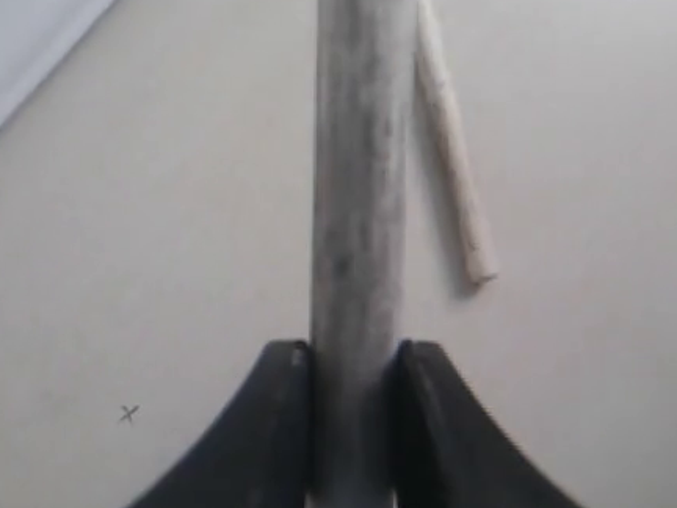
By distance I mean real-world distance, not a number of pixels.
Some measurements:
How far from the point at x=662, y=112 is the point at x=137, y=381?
28.7 centimetres
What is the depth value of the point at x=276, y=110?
35.4 centimetres
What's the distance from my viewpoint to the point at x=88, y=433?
33.6 centimetres
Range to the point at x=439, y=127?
36.7 centimetres
